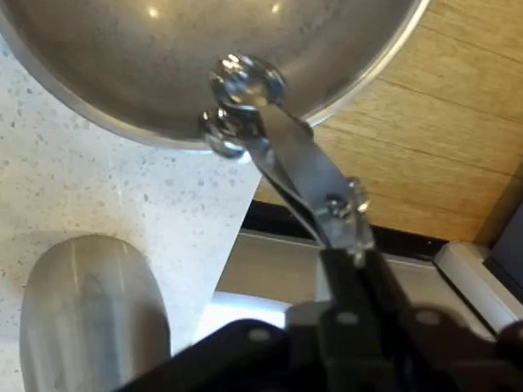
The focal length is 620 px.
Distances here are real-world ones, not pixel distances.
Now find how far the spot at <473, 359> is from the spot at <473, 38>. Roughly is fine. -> 147 cm
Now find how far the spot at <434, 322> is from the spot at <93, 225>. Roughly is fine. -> 28 cm
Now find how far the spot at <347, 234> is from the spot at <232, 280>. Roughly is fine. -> 125 cm
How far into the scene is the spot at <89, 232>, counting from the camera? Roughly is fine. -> 38 cm
